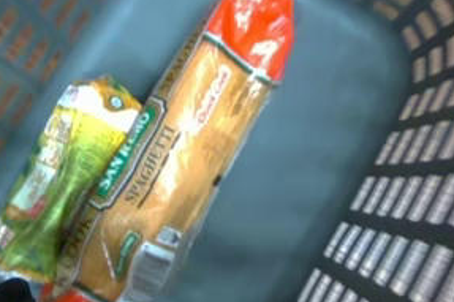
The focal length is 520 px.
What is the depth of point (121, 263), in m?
0.318
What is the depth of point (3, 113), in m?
0.341
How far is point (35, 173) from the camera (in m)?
0.345
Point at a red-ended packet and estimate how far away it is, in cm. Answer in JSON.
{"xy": [151, 196], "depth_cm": 32.4}
